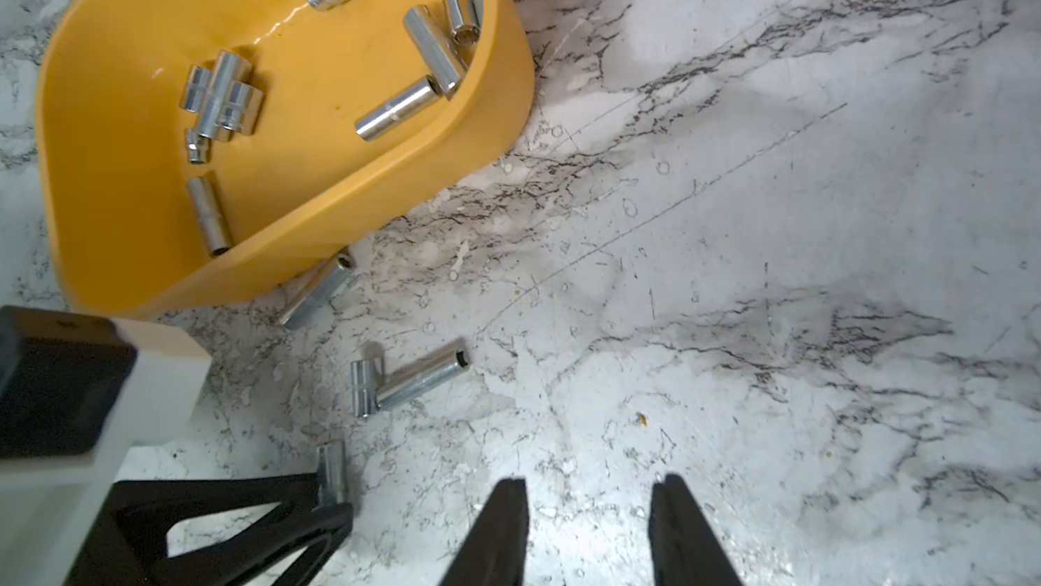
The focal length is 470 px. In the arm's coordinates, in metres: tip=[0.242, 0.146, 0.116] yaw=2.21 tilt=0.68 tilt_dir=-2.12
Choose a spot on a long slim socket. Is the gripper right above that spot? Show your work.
Long slim socket: at (420, 96)
Going straight down, the gripper lands at: (667, 414)
Offset right in the picture ≈ -0.119 m
Offset up in the picture ≈ 0.138 m
Picture right, in the arm's axes = (cos(yaw), sin(yaw)) = (cos(2.21), sin(2.21)) = (-0.597, 0.803)
Picture up, in the arm's axes = (-sin(yaw), cos(yaw)) = (-0.803, -0.597)
Move = offset right × picture right + offset up × picture up = -0.119 × (-0.597, 0.803) + 0.138 × (-0.803, -0.597) = (-0.040, -0.178) m
New position = tip + move = (0.242, 0.146) + (-0.040, -0.178) = (0.202, -0.032) m
Length of the move = √((-0.040)² + (-0.178)²) = 0.182 m
Lined up (within 0.02 m)? 0.182 ≥ 0.02, so no
